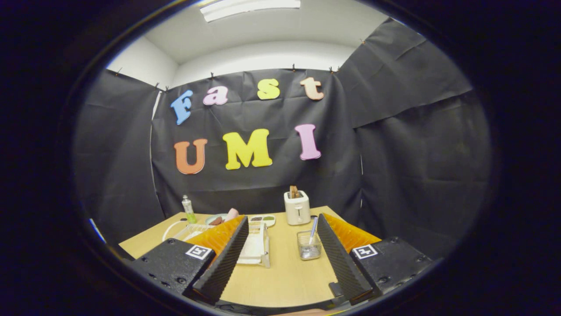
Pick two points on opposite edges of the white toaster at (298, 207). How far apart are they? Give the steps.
Physical size ≈ 11.9 cm
Opposite edges: (285, 209), (309, 206)
Apparent size = √((309 − 285)² + (209 − 206)²) = 24 px
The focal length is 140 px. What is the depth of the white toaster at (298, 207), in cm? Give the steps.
Distance from the camera = focal length × physical size ÷ apparent size = 140 × 11.9 ÷ 24 = 69.4 cm
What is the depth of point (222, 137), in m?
0.971
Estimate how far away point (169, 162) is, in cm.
88.3
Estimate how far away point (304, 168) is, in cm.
102.8
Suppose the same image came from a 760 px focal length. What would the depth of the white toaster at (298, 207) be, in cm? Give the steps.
Distance from the camera = focal length × physical size ÷ apparent size = 760 × 11.9 ÷ 24 = 376.8 cm
